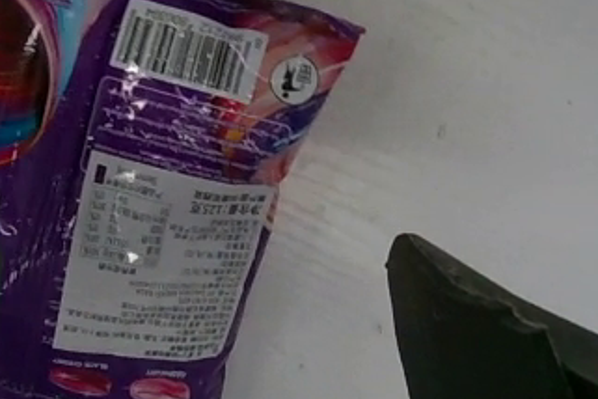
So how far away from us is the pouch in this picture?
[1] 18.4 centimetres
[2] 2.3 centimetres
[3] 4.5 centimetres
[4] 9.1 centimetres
[1] 18.4 centimetres

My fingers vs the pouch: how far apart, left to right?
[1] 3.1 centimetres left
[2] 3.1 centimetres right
[1] 3.1 centimetres left

